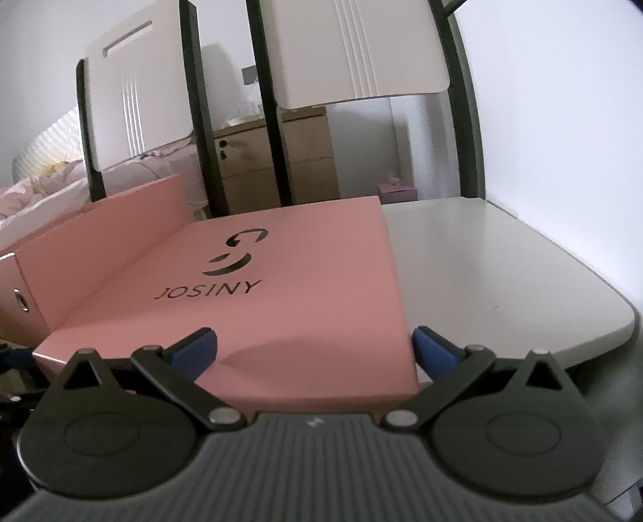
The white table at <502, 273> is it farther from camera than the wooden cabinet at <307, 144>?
no
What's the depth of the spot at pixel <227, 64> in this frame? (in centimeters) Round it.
118 centimeters
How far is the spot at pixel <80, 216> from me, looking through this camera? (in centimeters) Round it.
25 centimeters
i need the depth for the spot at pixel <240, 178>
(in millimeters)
965 millimeters
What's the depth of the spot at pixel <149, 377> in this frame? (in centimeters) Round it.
7 centimeters
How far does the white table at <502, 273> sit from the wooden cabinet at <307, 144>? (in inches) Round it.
32 inches
